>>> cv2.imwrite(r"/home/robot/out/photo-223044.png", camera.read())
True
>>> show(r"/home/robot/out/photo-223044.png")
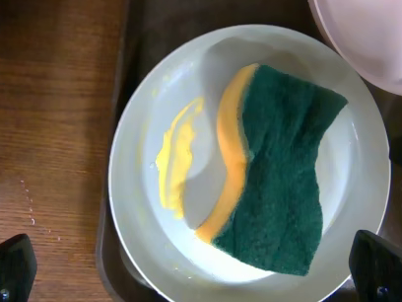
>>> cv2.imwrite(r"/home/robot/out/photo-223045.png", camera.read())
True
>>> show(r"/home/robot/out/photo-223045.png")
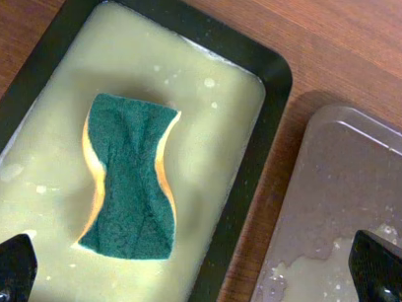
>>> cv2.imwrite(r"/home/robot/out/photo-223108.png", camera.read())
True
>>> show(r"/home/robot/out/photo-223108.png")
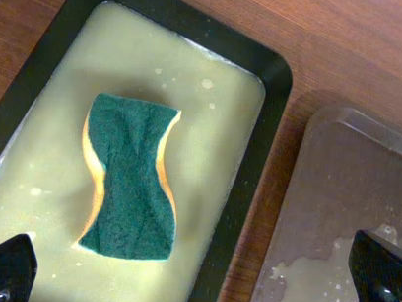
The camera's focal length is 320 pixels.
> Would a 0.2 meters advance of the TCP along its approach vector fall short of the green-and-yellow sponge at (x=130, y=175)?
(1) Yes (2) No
2
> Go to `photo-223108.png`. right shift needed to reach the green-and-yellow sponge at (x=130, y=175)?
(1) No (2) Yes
1
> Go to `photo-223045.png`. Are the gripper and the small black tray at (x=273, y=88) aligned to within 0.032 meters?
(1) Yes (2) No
2
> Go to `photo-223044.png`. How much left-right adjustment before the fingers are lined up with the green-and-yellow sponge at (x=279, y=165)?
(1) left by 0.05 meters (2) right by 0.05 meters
2
